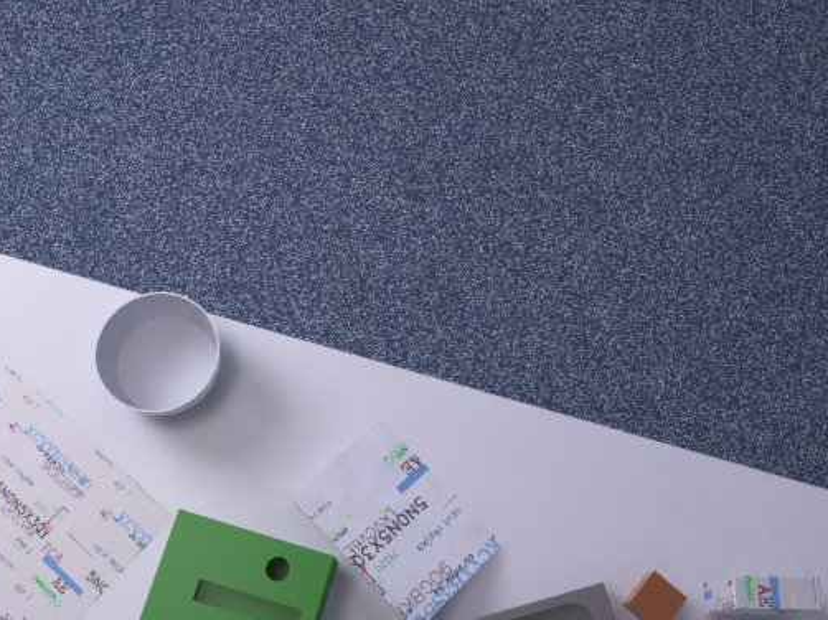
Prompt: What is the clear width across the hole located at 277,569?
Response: 14 mm

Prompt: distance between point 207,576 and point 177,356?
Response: 146 mm

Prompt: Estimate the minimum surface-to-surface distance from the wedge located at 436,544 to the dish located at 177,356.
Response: 82 mm

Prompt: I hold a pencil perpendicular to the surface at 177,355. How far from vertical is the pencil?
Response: 0°

